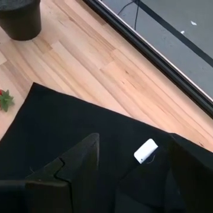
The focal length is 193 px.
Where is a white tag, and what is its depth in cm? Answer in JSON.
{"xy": [144, 151], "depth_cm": 36.4}
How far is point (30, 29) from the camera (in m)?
0.424
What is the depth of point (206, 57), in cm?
162.2
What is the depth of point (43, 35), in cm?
46.2
